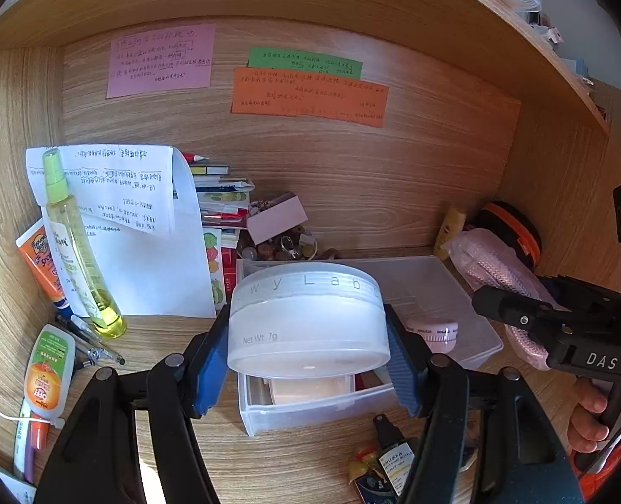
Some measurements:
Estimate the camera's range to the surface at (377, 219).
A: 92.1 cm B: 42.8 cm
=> B
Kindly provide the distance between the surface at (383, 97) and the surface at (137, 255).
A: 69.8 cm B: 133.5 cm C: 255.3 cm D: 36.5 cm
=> D
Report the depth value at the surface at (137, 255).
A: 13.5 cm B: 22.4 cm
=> B
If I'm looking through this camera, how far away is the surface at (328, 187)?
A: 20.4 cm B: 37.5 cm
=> B
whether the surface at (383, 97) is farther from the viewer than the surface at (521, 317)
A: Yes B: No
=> A
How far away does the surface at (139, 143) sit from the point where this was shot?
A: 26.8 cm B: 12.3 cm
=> A
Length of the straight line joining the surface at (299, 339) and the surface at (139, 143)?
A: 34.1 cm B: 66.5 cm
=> A
